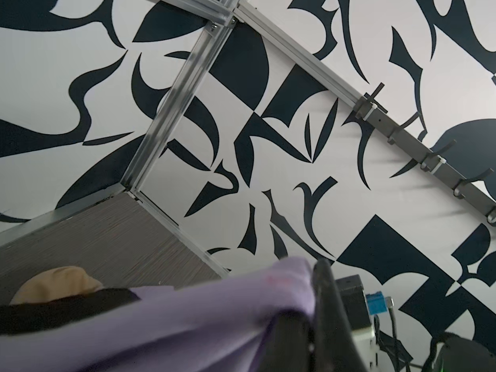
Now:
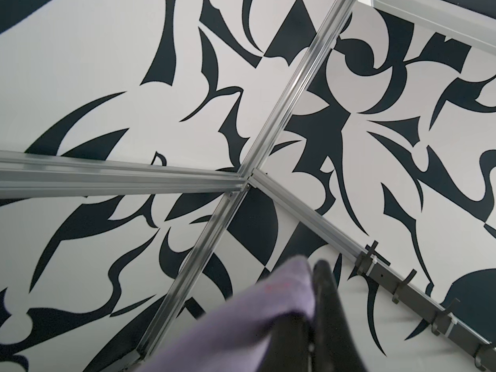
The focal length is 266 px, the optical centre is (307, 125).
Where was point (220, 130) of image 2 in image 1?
out of view
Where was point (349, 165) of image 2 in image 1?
[357, 3]
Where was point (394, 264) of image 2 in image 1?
[391, 112]
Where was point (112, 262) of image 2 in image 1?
[72, 78]
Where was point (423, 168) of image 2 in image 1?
[443, 12]
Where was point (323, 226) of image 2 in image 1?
[321, 70]
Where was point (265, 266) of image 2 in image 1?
[253, 111]
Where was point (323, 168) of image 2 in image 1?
[325, 6]
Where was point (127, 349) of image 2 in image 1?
[110, 182]
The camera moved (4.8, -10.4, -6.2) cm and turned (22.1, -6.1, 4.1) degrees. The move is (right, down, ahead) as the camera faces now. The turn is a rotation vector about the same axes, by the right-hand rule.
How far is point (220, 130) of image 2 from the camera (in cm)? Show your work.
Same point in image 1: out of view, so can't triangulate
Estimated depth: about 51.6 cm
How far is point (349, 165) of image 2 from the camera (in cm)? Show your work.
Same point in image 1: (357, 3)
Lens distortion: small, but non-square pixels can throw off triangulation
Estimated depth: about 60.1 cm
